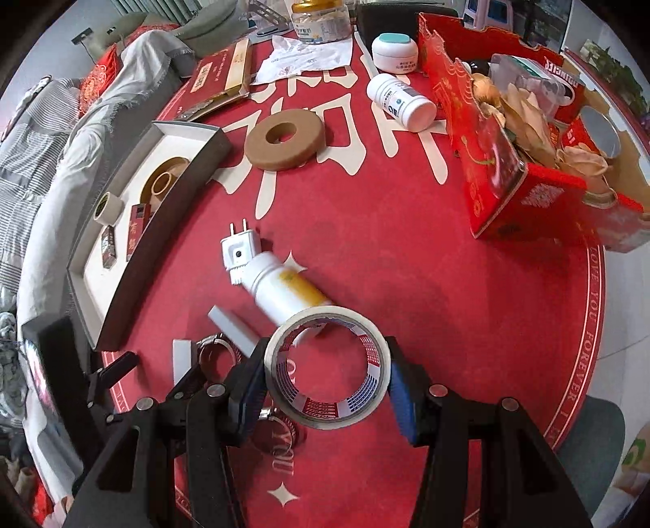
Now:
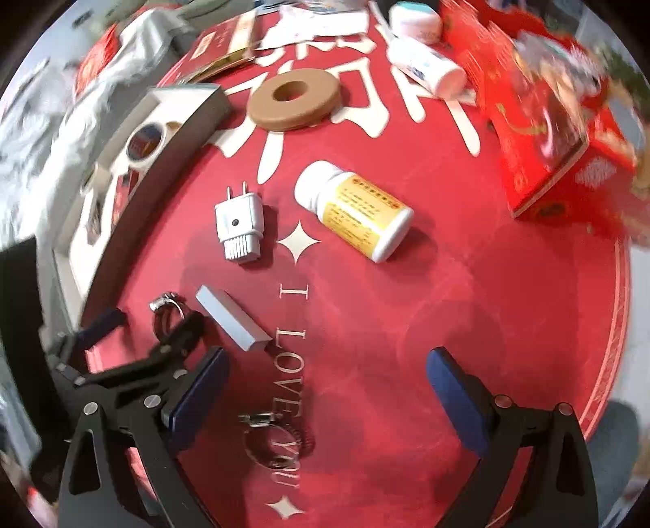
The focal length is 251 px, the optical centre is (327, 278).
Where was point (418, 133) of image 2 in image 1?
[391, 167]
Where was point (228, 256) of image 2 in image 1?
[233, 282]
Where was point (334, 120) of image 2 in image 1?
[319, 160]
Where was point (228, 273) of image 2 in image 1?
[234, 295]
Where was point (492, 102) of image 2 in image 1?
[457, 133]
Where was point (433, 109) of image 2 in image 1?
[406, 143]
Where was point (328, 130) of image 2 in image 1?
[314, 170]
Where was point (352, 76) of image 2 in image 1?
[335, 114]
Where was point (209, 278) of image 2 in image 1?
[218, 301]
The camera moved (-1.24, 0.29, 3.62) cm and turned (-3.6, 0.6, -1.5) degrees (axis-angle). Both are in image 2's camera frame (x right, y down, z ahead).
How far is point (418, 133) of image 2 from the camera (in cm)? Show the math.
Same point in image 1: (391, 167)
Lens distortion: too large to triangulate
Depth by eye ~ 16.0 cm
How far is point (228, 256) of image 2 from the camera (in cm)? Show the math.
Same point in image 1: (233, 282)
Lens distortion: too large to triangulate
Depth by eye ~ 14.8 cm
